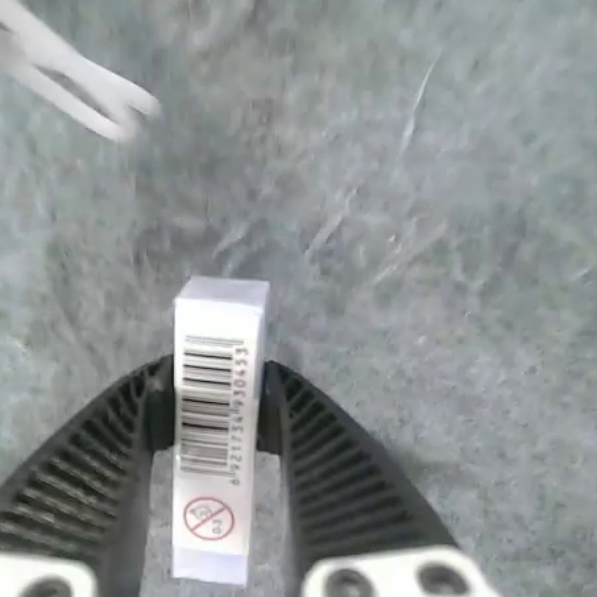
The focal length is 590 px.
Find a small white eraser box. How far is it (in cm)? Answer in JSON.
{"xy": [218, 359], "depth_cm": 12.1}
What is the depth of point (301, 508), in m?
0.091
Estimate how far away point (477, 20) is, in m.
0.253
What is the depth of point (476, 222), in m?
0.254
